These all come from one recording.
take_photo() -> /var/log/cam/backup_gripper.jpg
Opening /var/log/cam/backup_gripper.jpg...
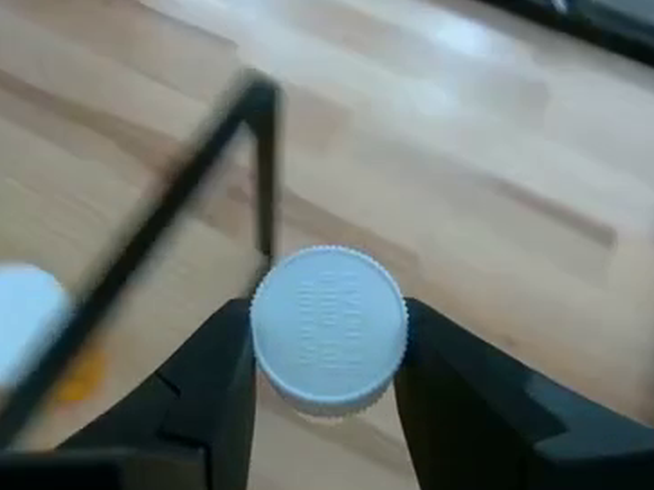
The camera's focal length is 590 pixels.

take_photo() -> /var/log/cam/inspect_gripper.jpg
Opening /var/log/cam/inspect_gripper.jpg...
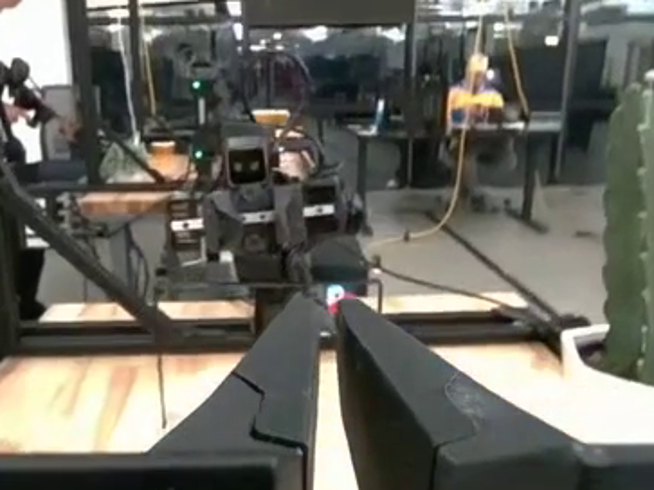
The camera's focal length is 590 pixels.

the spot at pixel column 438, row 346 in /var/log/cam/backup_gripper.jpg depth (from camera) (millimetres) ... 89
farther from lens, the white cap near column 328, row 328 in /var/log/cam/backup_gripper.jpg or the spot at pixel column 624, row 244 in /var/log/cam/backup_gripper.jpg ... spot at pixel column 624, row 244 in /var/log/cam/backup_gripper.jpg
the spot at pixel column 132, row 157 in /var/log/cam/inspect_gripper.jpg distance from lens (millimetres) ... 1799
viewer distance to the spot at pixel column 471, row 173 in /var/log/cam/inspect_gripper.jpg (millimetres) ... 4623
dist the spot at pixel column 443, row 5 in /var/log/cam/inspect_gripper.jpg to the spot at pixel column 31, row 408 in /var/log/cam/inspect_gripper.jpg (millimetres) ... 4328
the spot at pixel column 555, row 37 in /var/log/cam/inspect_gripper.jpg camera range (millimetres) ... 4640
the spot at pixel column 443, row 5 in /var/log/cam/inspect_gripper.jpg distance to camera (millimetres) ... 4313
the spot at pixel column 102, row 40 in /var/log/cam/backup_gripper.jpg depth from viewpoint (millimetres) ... 400
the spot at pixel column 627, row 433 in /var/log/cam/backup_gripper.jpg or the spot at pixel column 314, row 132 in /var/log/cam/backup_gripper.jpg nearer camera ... spot at pixel column 627, row 433 in /var/log/cam/backup_gripper.jpg
